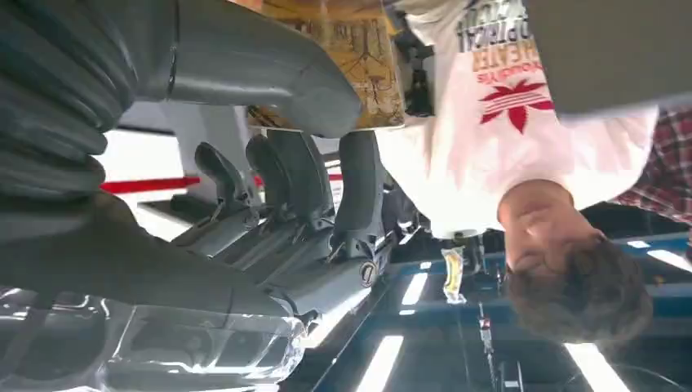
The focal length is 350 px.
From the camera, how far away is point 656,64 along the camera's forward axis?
142 millimetres

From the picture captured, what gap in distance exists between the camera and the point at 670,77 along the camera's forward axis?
0.14 m

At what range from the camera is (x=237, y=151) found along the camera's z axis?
4.505ft

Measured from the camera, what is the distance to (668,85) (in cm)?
13.8

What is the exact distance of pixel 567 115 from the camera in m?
0.15

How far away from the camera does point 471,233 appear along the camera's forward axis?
199.6cm

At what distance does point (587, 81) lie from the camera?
0.15 m

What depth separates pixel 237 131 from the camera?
53.37 inches
